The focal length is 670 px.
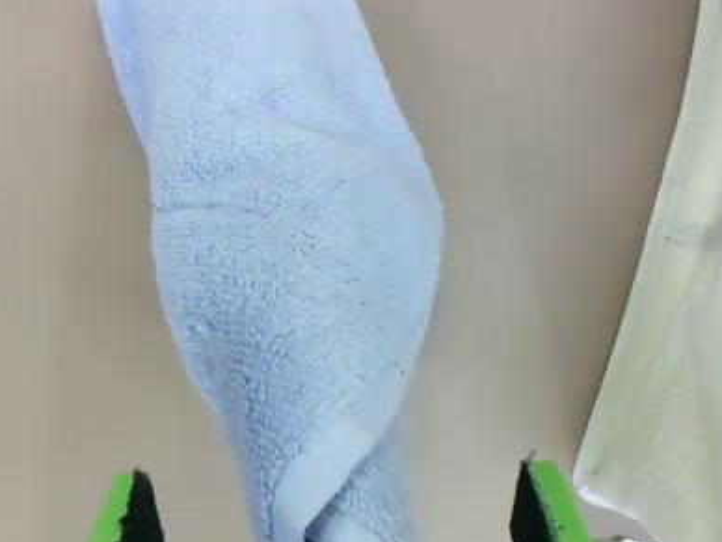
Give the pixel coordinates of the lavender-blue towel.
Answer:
(285,278)

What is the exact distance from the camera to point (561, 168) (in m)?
0.285

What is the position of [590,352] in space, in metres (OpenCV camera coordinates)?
(0.108, 0.037, 0.303)

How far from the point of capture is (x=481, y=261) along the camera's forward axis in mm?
288

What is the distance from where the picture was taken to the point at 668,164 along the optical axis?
0.938 ft

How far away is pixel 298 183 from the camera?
0.493 ft

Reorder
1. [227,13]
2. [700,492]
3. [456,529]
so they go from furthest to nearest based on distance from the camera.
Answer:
[456,529] → [700,492] → [227,13]

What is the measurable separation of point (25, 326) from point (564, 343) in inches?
9.58

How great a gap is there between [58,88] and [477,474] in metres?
0.255

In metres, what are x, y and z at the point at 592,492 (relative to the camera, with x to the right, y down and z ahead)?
(0.114, 0.106, 0.303)

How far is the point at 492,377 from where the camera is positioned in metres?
0.299

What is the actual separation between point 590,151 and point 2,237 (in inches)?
10.21

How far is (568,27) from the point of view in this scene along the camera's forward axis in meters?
0.273

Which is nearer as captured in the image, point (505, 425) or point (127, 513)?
point (127, 513)

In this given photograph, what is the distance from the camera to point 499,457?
307 millimetres

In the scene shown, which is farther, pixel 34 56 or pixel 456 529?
pixel 456 529

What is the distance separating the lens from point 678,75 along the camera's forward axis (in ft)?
0.928

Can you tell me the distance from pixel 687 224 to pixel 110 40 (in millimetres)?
243
